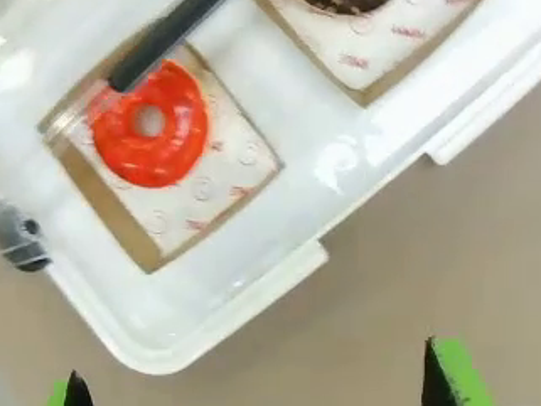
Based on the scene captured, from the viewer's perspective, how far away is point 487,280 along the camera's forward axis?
0.456 meters

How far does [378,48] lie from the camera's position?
43.0 centimetres

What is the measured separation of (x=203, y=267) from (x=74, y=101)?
152 millimetres

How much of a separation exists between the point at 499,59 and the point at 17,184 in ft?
1.212

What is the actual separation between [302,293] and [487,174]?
0.167 meters

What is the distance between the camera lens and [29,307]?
0.442m

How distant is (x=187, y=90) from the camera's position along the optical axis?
410 millimetres

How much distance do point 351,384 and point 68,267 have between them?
23.4cm

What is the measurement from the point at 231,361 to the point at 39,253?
0.165m

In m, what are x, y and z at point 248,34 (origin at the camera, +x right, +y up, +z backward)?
(-0.014, 0.121, -0.430)

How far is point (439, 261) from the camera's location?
1.487 ft

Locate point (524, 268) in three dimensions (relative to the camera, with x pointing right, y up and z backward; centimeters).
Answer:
(20.2, -5.2, -45.6)

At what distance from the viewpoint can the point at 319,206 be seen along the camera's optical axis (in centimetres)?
43.6

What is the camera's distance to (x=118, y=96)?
1.358ft

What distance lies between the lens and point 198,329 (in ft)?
1.437

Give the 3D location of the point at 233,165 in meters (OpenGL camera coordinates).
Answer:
(-0.026, 0.026, -0.435)

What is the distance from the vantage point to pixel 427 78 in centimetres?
43.0

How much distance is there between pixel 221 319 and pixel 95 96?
184 millimetres
